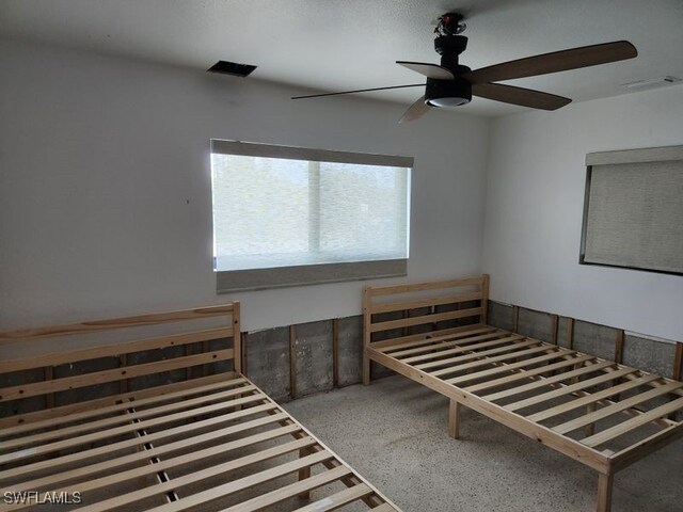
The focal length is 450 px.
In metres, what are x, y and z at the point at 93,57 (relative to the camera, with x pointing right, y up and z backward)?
(-1.34, 1.07, -2.45)

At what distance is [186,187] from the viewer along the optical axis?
2781 millimetres

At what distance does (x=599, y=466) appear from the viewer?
2043mm

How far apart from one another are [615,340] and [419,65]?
2.67m

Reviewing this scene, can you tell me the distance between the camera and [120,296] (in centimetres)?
264

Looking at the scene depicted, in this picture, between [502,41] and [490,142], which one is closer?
[502,41]

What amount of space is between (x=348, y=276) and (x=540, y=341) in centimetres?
167

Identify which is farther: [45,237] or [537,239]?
[537,239]

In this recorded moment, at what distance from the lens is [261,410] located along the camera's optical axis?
8.12 ft

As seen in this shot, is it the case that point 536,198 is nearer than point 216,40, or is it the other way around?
point 216,40

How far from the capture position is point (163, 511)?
1.67 metres

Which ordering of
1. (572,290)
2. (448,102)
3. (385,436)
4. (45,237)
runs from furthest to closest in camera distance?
(572,290) → (385,436) → (45,237) → (448,102)

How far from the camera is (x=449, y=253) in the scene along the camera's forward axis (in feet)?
13.3

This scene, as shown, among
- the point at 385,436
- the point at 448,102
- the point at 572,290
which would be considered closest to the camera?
the point at 448,102

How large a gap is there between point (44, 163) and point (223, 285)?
1190 mm

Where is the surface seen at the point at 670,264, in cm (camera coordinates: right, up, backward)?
(217, -5, -299)

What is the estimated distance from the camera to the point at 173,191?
9.01 ft

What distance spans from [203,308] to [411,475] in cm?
154

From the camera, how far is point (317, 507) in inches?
67.8

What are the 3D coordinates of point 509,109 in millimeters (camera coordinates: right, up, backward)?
(1371, 1197, -3705)

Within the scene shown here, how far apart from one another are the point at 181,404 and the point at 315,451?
2.80ft

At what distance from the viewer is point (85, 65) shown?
243 cm

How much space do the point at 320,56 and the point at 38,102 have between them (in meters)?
1.47
